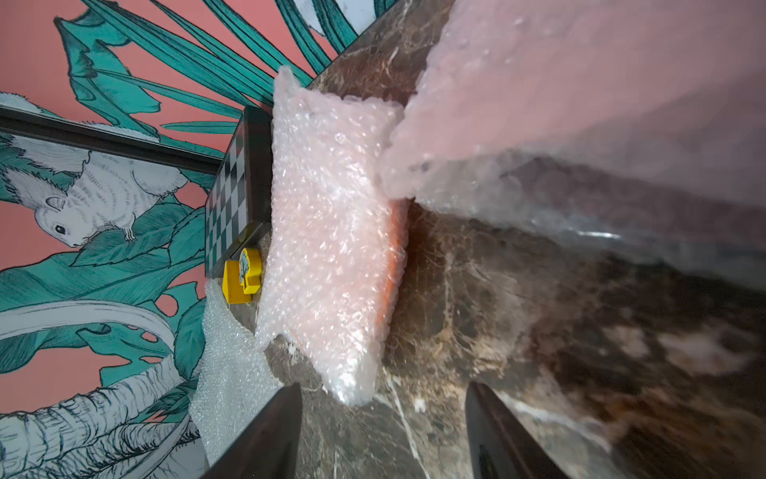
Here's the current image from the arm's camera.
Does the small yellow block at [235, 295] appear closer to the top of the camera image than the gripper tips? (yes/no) Yes
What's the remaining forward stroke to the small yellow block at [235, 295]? 23.0 centimetres
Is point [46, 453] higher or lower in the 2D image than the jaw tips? Lower
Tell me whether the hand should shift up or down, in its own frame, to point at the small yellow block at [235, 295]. Down
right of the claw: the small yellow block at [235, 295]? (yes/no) No
